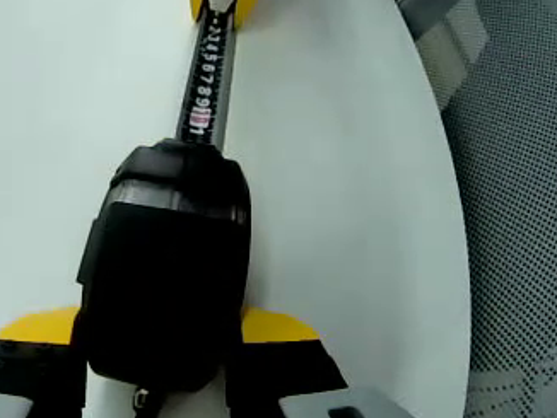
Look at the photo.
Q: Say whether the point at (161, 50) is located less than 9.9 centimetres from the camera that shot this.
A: No.
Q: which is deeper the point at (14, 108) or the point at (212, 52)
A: The point at (212, 52).
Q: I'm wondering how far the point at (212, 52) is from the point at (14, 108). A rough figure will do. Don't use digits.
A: Fourteen centimetres.
